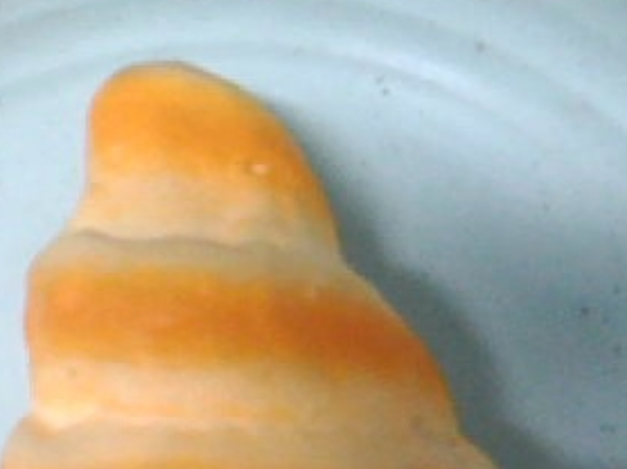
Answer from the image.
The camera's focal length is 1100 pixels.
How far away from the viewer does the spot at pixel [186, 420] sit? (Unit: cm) 11.1
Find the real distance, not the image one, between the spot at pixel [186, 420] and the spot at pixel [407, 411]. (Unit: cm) 2.5
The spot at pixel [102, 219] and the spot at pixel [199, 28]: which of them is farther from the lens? spot at pixel [199, 28]
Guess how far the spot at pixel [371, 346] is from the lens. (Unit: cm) 12.2
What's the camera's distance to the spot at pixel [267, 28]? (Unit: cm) 16.9
